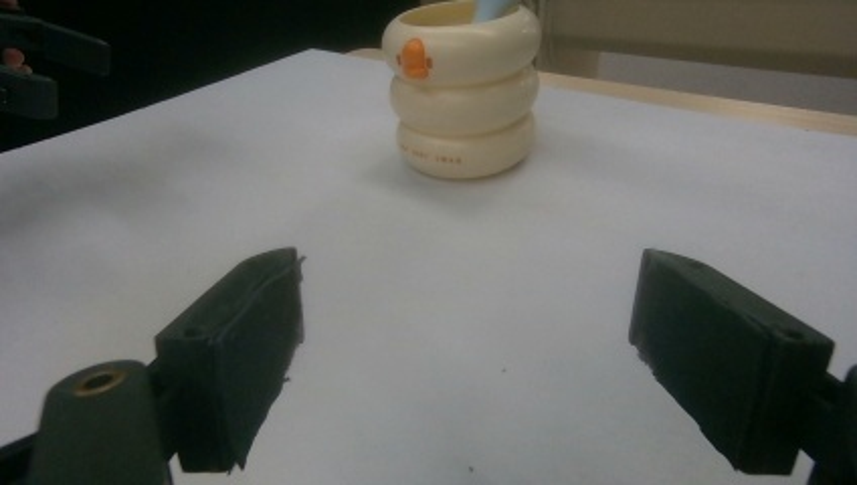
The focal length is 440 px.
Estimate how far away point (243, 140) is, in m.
0.40
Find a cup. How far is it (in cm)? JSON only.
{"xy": [459, 61], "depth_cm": 25.5}
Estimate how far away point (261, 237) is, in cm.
28.0
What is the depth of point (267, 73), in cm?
55.3
